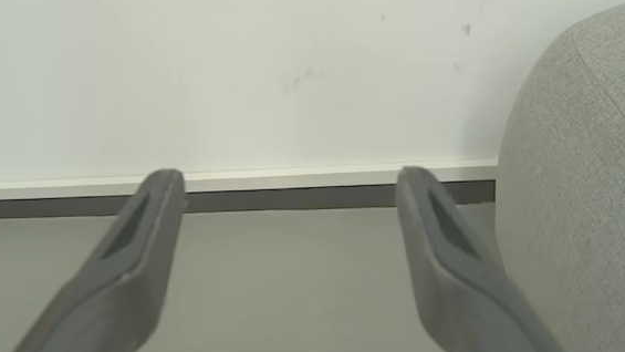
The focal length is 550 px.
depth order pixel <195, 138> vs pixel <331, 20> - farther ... Pixel <195, 138>
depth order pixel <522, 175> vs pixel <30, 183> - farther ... Pixel <30, 183>
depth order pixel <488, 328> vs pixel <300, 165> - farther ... Pixel <300, 165>
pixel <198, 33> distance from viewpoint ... 614 mm
